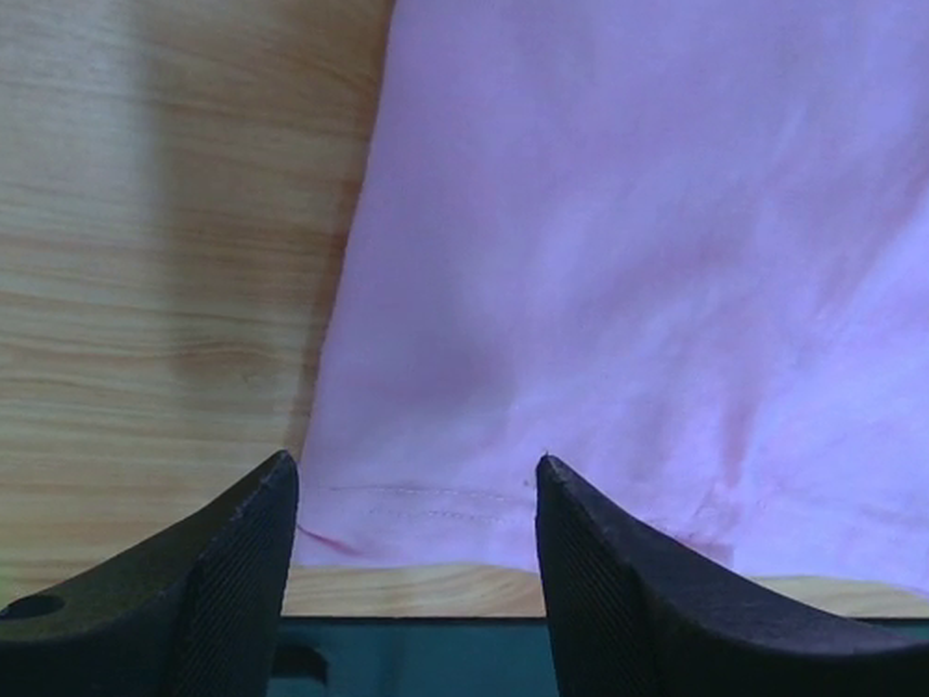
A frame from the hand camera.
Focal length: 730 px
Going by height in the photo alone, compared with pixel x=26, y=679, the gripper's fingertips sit higher.
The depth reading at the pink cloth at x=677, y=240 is 0.15 meters.
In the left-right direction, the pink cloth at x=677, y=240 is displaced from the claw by 0.05 meters right.
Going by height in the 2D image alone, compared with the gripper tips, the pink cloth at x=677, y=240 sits higher.
